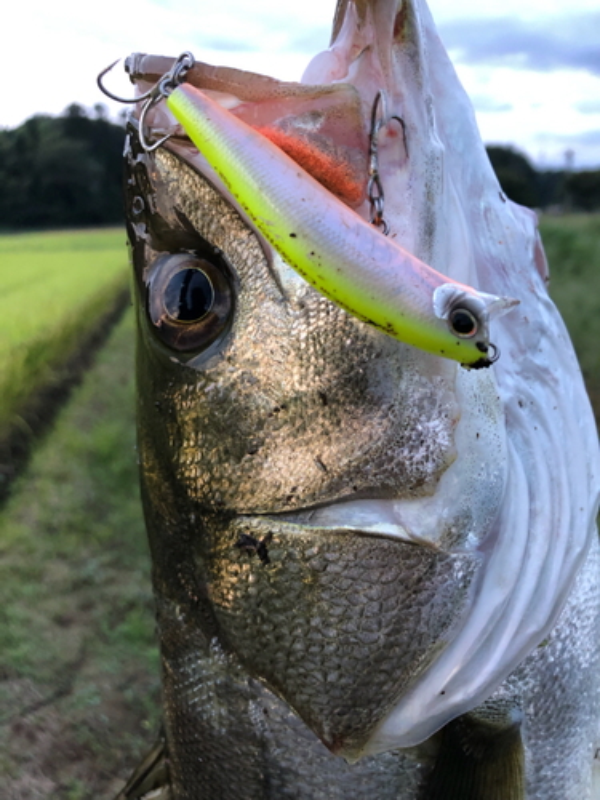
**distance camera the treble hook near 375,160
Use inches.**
7.8 inches.

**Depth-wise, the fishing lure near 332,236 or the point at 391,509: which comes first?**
The fishing lure near 332,236.

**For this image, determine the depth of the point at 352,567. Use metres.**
0.220 metres.

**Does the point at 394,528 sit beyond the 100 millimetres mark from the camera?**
Yes.

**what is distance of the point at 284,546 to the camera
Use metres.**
0.223 metres.

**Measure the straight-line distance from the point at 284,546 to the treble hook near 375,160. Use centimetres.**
9.8 centimetres.

